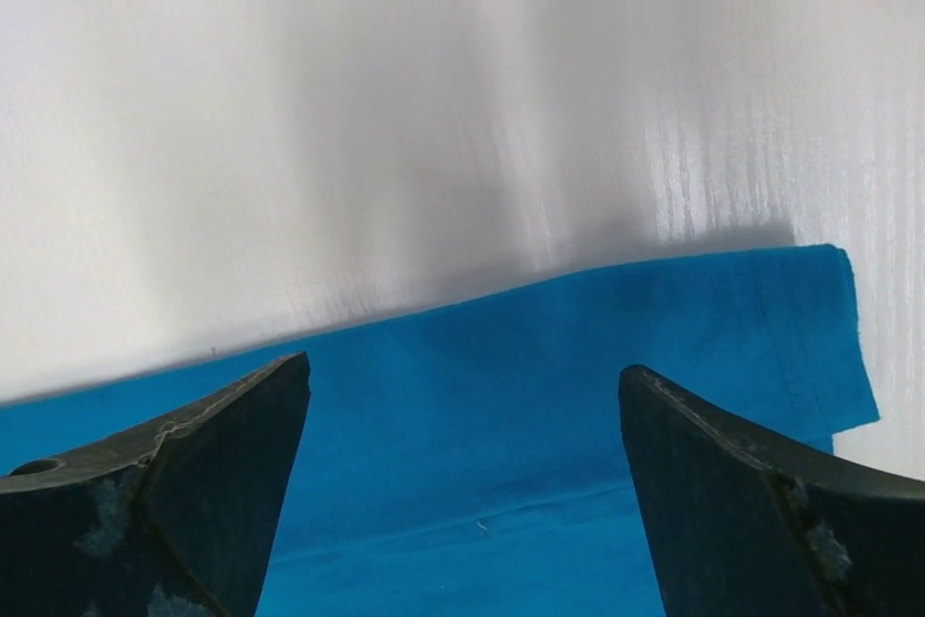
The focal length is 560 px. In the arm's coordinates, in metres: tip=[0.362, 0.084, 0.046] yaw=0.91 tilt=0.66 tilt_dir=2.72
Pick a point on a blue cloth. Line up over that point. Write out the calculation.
Blue cloth: at (463, 514)
Spot straight below the gripper: (481, 338)
Gap right in the picture ≈ -0.006 m
Gap up in the picture ≈ -0.068 m
Picture right, in the arm's axes = (cos(yaw), sin(yaw)) = (cos(0.91), sin(0.91)) = (0.614, 0.790)
Picture up, in the arm's axes = (-sin(yaw), cos(yaw)) = (-0.790, 0.614)
Move = gap right × picture right + gap up × picture up = -0.006 × (0.614, 0.790) + (-0.068) × (-0.790, 0.614) = (0.050, -0.046) m
New position = tip + move = (0.362, 0.084) + (0.050, -0.046) = (0.412, 0.038) m
Distance to move = √(0.050² + (-0.046)²) = 0.068 m
Lined up before moving (within 0.02 m)? 0.068 ≥ 0.02, so no
